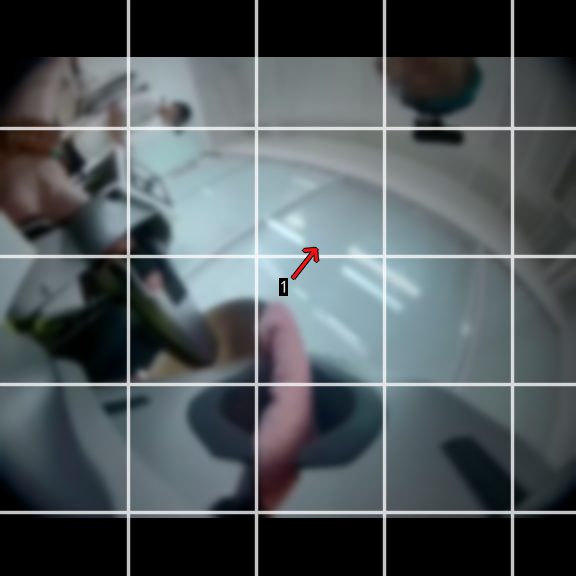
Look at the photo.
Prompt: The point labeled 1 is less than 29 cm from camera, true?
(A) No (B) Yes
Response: (A) No

